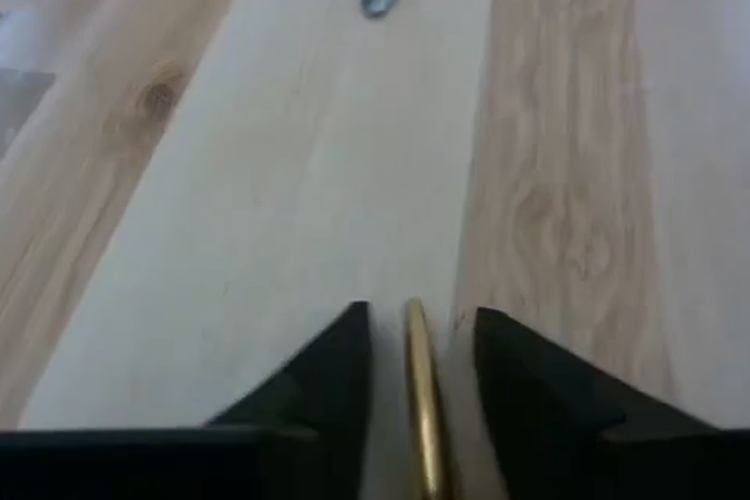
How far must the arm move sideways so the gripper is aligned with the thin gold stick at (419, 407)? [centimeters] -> left by 0.3 centimeters
